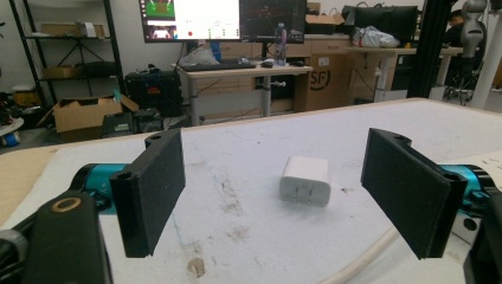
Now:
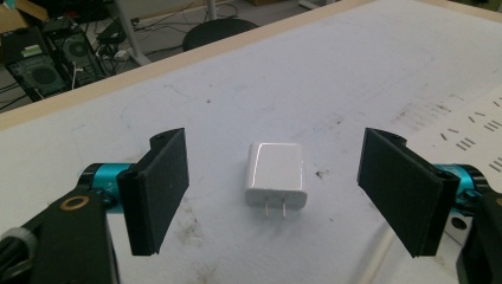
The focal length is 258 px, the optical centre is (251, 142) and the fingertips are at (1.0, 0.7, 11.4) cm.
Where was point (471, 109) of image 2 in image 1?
[486, 157]
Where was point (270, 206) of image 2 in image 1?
[299, 199]
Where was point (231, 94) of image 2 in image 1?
[277, 140]
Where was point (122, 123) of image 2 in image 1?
[191, 146]
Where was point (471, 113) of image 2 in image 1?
[485, 158]
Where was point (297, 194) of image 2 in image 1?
[322, 186]
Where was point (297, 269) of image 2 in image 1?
[317, 240]
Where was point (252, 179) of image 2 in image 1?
[286, 172]
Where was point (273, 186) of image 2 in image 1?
[302, 176]
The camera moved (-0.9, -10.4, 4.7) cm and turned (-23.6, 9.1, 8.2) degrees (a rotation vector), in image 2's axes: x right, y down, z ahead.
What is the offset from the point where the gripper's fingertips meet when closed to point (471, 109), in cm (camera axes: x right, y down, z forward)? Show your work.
Match in image 1: (486, 157)
Lens distortion: small
Corrected for the turn = (486, 157) rotated by (23.6, -9.1, -8.2) degrees = (428, 21)
Parallax in y = 21 - 109 = -88 px
Pixels from centre = 21 - 142 = -121 px
Depth = (focal length * move down - pixels from centre * move ahead) / parallax = (258 * (-10.4) - (-121) * 4.7) / (-88) = (-2683.2 - (-568.7)) / (-88) = -2114.5 / (-88) = 24.0 cm
Right of the camera ~ 20.8 cm
Down from the camera ~ -3.1 cm
Offset = (right, down, depth) - fingertips = (20.8, -3.1, 24.0) - (1.0, 0.7, 11.4) = (19.8, -3.8, 12.6) cm
Between the fingers? no
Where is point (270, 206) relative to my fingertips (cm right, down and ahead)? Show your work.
Match in image 1: (299, 199)
Lens distortion: small
Corrected for the turn = (299, 199) rotated by (23.6, -9.1, -8.2) degrees = (257, 87)
Parallax in y = 87 - 206 = -119 px
Pixels from centre = 87 - 142 = -55 px
Depth = (focal length * move down - pixels from centre * move ahead) / parallax = (258 * (-10.4) - (-55) * 4.7) / (-119) = (-2683.2 - (-258.5)) / (-119) = -2424.7 / (-119) = 20.4 cm
Right of the camera = (x - centre x) * depth / focal length = (270 - 251) * 20.4 / 258 = 1.5 cm
Down from the camera = (y - centre y) * depth / focal length = (206 - 142) * 20.4 / 258 = 5.1 cm
Offset = (right, down, depth) - fingertips = (1.5, 5.1, 20.4) - (1.0, 0.7, 11.4) = (0.5, 4.4, 9.0) cm
Between the fingers? no
